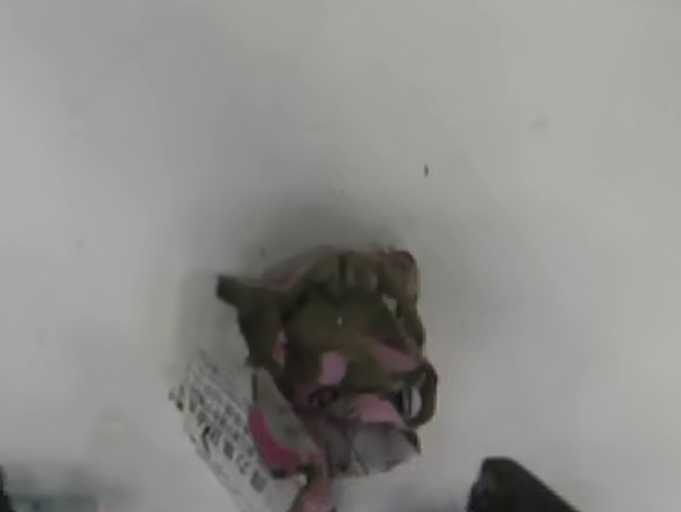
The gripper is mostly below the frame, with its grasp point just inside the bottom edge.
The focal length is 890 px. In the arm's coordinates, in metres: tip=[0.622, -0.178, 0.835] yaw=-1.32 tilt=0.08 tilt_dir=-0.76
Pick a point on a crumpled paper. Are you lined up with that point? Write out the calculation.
Crumpled paper: at (334, 383)
Spot straight below the gripper: (223, 407)
Error right in the image ~ 0.018 m
Error up in the image ~ 0.004 m
Image right, in the arm's axes = (cos(yaw), sin(yaw)) = (cos(-1.32), sin(-1.32)) = (0.248, -0.969)
Image up, in the arm's axes = (-sin(yaw), cos(yaw)) = (0.969, 0.248)
Move = error right * image right + error up * image up = 0.018 * (0.248, -0.969) + 0.004 * (0.969, 0.248) = (0.008, -0.016) m
Goal = tip + move = (0.622, -0.178) + (0.008, -0.016) = (0.630, -0.194) m
Length of the move = sqrt(0.008**2 + (-0.016)**2) = 0.018 m
Lined up (within 0.02 m)? 0.018 < 0.02, so yes
